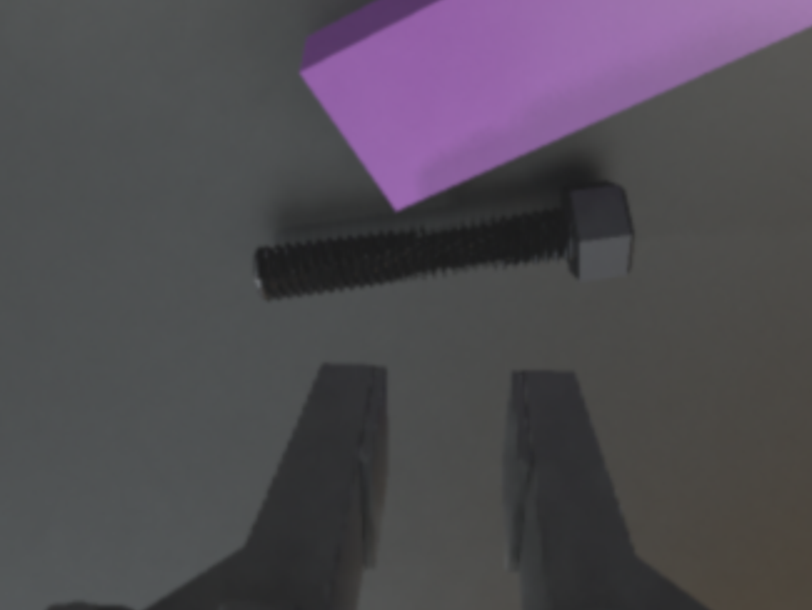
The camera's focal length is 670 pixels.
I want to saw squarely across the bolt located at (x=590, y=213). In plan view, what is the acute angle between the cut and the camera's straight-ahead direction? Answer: Around 9°
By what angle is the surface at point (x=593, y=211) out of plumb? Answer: Around 30°
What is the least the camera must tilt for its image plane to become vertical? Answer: Around 45°
